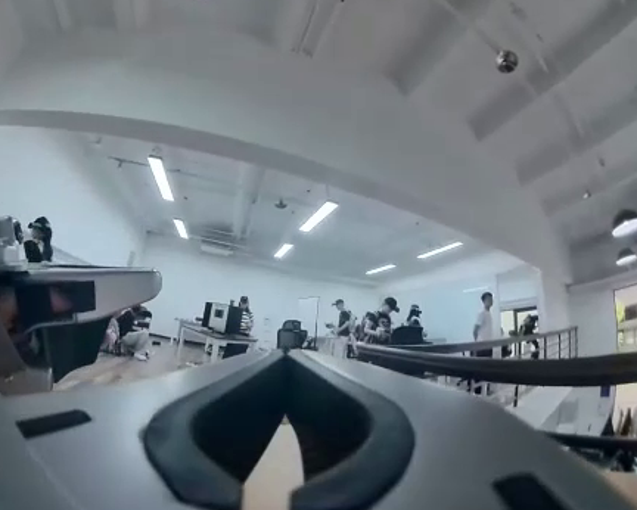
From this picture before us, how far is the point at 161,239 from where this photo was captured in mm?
4461

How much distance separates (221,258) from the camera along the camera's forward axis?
496.8cm

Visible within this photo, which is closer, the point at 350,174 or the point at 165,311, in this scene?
the point at 350,174

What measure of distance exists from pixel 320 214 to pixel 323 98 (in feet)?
6.69

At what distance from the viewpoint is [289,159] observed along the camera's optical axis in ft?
4.52

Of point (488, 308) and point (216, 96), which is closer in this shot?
point (216, 96)

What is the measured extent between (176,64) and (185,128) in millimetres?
699

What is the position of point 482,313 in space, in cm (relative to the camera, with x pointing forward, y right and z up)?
(333.8, 277.3, -98.9)

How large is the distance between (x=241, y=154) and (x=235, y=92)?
487 mm

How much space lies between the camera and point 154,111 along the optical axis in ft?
3.25

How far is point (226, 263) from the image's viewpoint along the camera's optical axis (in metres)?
4.98

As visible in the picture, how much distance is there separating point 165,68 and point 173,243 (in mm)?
4370

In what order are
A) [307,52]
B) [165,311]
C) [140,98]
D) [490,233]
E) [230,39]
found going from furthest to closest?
[165,311], [490,233], [307,52], [230,39], [140,98]

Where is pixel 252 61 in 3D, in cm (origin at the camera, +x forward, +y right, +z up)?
(138.0, -48.7, 157.7)

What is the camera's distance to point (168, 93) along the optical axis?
1.05 meters

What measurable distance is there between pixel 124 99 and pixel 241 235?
424.7 centimetres

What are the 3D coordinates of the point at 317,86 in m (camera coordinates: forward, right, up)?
(1.584, 0.030, 1.410)

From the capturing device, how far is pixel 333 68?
173.2 centimetres

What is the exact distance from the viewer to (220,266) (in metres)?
4.92

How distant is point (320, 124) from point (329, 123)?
0.287ft

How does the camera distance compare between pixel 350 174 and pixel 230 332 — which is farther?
pixel 230 332

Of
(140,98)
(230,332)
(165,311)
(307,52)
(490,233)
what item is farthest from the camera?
(165,311)

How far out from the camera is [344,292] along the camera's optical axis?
5763mm
